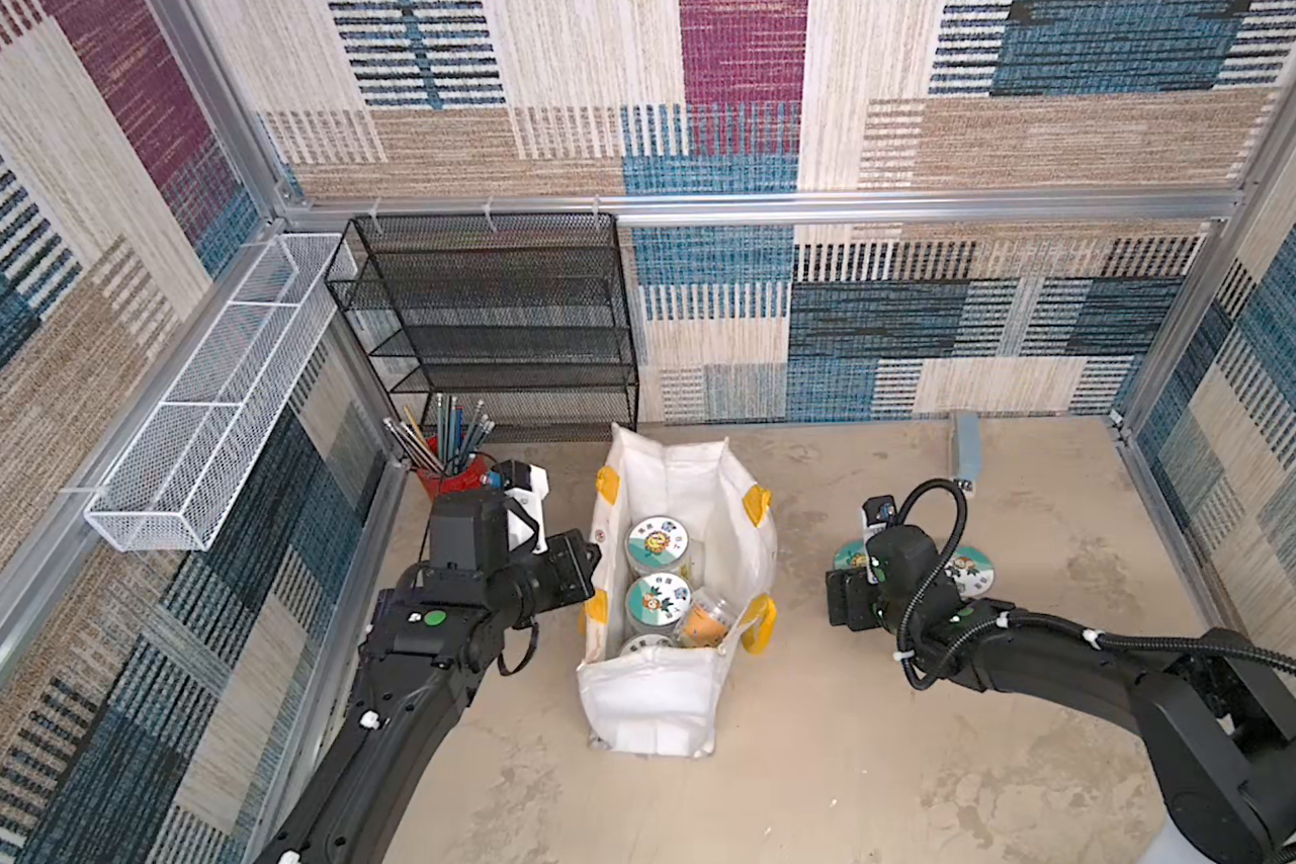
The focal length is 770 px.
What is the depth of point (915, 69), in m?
0.845
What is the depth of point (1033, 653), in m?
0.610
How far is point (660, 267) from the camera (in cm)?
105.0
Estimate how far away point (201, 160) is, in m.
0.834
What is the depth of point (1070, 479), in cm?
116.5
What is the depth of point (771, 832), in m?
0.844
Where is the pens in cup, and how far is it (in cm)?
(457, 442), 106.6 cm
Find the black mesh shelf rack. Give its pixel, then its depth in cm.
(442, 304), 109.0 cm
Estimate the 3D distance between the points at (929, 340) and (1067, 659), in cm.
67.8
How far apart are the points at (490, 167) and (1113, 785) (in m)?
1.027
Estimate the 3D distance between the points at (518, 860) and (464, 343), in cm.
70.9
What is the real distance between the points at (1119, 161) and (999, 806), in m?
0.782
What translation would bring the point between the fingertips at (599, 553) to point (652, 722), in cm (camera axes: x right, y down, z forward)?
4.8, 20.1, 7.4
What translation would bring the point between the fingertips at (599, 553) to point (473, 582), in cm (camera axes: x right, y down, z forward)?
-6.1, 0.8, -21.1
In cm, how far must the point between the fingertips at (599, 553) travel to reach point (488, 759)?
30.3
